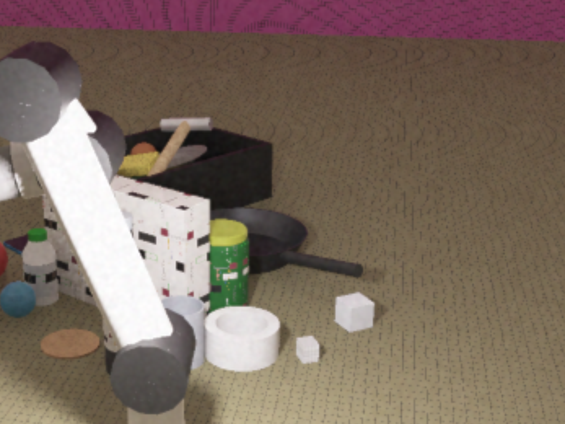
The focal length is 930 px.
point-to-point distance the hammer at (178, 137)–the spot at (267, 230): 0.3 meters
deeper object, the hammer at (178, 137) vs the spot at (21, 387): the hammer at (178, 137)
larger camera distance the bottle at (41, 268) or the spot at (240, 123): the spot at (240, 123)
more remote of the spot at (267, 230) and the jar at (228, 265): the spot at (267, 230)
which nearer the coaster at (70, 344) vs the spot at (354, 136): the coaster at (70, 344)
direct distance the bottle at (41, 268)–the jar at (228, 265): 0.3 meters
